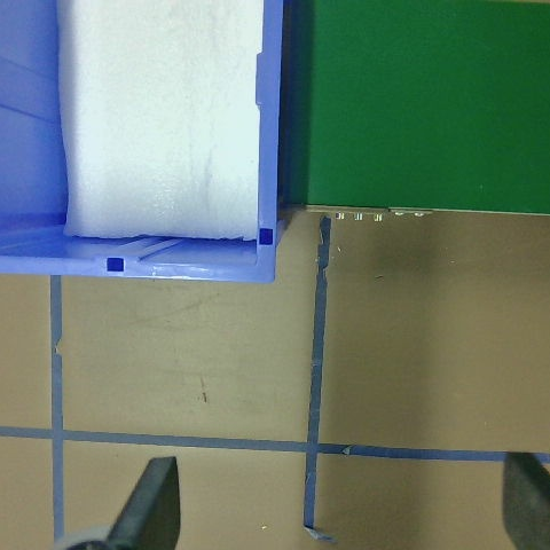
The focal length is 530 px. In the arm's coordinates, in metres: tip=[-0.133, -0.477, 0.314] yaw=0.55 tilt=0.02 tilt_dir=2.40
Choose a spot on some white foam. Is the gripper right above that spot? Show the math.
White foam: at (160, 114)
Spot straight below the gripper: (313, 306)
Offset right in the picture ≈ -0.119 m
Offset up in the picture ≈ 0.163 m
Picture right, in the arm's axes = (cos(yaw), sin(yaw)) = (cos(0.55), sin(0.55)) = (0.853, 0.523)
Picture up, in the arm's axes = (-sin(yaw), cos(yaw)) = (-0.523, 0.853)
Move = offset right * picture right + offset up * picture up = -0.119 * (0.853, 0.523) + 0.163 * (-0.523, 0.853) = (-0.187, 0.077) m
Goal = tip + move = (-0.133, -0.477) + (-0.187, 0.077) = (-0.320, -0.400) m
Distance to move = sqrt((-0.187)^2 + 0.077^2) = 0.202 m
Lined up (within 0.02 m)? 0.202 >= 0.02, so no
